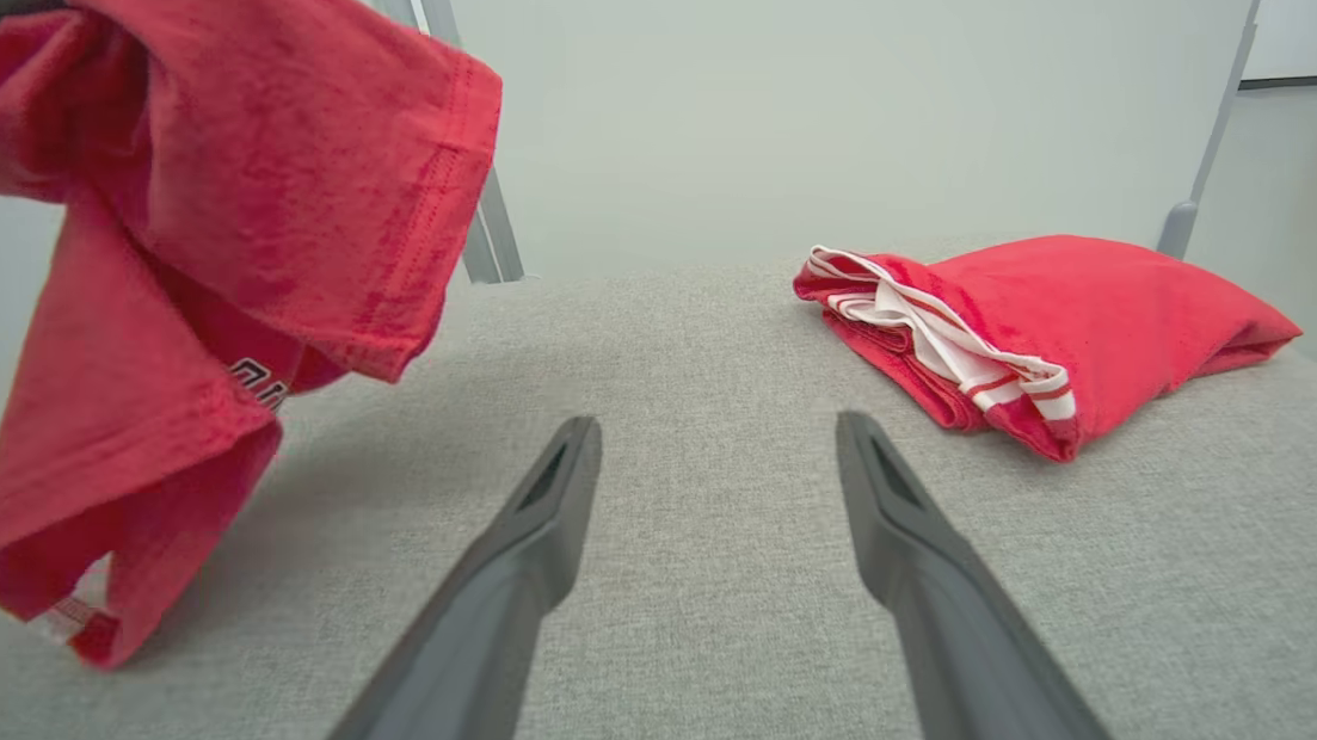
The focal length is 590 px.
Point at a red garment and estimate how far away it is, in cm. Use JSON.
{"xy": [1038, 332], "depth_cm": 27.2}
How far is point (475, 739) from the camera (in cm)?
5.8
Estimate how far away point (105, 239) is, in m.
0.167
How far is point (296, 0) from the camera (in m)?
0.167
